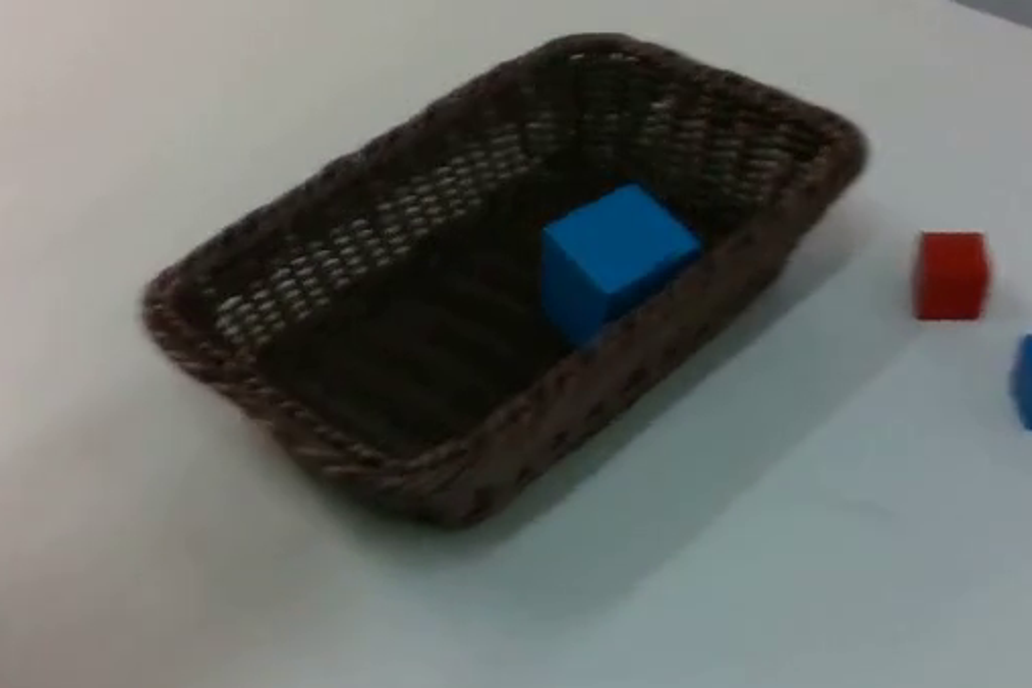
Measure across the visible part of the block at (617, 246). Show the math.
Real size ≈ 7.1 cm
Opposite edges: (541, 306), (666, 208)
Apparent size = sqrt((666 - 541)^2 + (306 - 208)^2) = 159 px
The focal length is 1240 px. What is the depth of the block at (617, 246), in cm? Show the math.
Depth = focal length * real size / apparent size = 1240 * 7.1 / 159 = 55.4 cm
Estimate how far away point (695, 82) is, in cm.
60.6
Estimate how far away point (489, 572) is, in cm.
49.5
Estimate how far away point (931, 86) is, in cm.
70.6
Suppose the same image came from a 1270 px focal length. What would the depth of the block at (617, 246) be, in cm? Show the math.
Depth = focal length * real size / apparent size = 1270 * 7.1 / 159 = 56.7 cm
